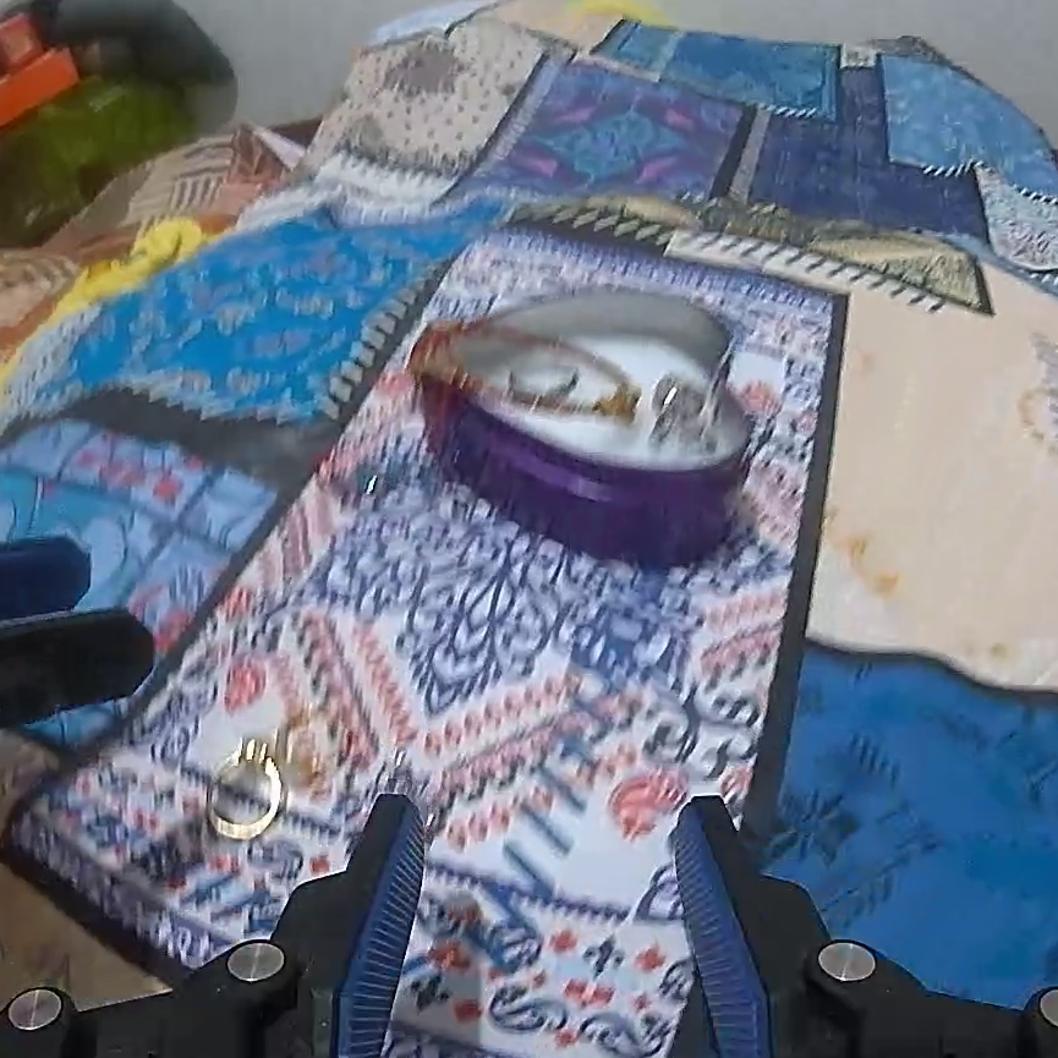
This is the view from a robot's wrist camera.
Q: Width of the purple heart-shaped tin please. A rough figure will do.
A: 9 cm
Q: The patchwork bedspread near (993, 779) vs the purple heart-shaped tin, which is nearer the lens?
A: The patchwork bedspread
